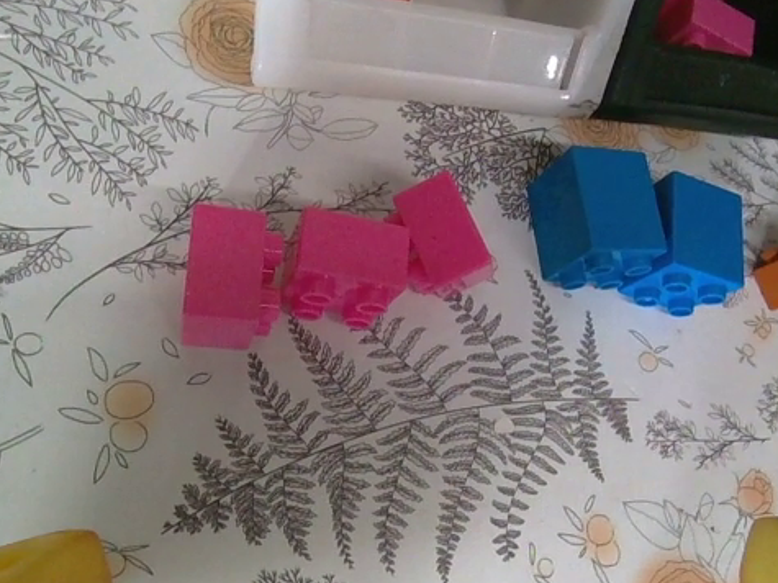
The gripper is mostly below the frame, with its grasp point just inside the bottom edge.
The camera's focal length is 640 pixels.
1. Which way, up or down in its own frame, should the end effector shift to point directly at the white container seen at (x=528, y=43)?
Shift up.
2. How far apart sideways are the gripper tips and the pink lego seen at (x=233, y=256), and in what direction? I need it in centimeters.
4.9 cm left or so.
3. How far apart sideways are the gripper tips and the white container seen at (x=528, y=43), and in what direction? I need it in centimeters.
3.6 cm right or so.
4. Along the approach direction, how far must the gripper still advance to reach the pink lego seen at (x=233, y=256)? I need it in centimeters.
Roughly 8.8 cm ahead of the tips.
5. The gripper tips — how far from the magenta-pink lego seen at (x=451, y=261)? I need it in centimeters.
10.9 cm, roughly.
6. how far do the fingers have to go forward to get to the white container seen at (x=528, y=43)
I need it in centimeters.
The white container seen at (x=528, y=43): 15.8 cm.
